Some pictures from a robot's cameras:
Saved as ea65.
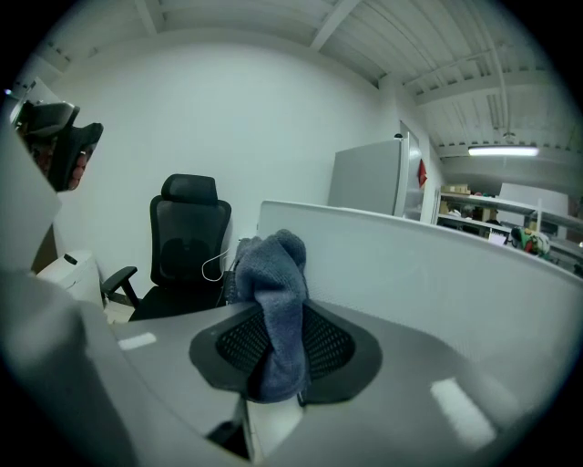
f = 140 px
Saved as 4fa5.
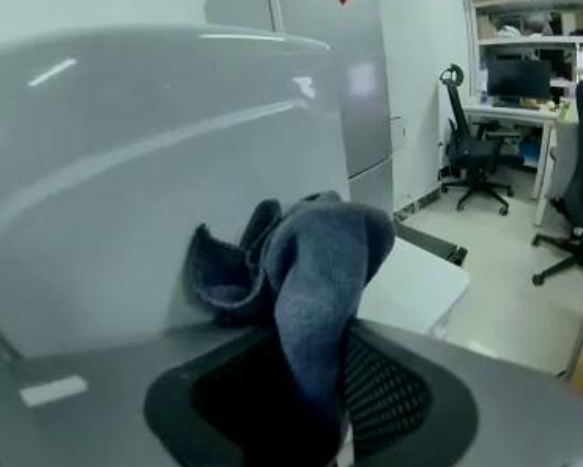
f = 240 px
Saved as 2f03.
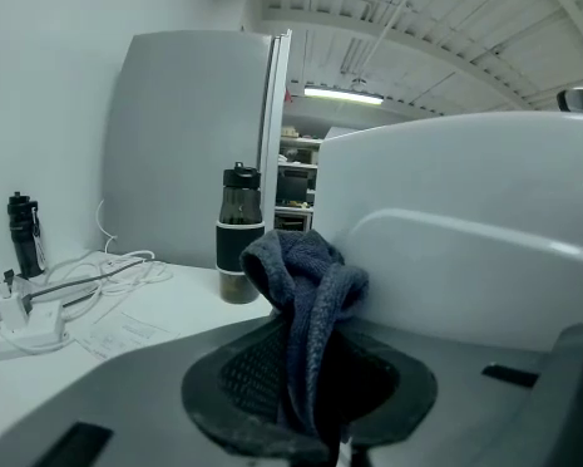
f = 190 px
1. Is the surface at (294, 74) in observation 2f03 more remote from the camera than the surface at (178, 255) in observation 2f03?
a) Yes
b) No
a
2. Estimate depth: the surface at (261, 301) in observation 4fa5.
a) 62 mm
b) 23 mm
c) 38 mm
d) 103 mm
d
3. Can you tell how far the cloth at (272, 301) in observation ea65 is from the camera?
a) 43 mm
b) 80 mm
b
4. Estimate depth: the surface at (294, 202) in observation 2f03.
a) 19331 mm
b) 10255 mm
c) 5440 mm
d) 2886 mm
d
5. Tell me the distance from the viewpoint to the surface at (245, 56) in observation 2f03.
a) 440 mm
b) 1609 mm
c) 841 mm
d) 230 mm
a
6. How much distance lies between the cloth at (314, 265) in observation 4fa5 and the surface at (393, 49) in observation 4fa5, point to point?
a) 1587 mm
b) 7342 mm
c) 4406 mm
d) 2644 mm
a
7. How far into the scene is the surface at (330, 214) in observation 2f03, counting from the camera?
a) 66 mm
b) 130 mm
b
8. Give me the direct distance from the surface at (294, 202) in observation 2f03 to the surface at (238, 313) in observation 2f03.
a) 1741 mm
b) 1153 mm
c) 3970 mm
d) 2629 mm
d
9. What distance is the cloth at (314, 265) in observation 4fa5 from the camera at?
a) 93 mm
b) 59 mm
a
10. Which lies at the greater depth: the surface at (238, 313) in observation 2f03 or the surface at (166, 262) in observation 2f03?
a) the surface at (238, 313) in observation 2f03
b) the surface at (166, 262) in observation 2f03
b
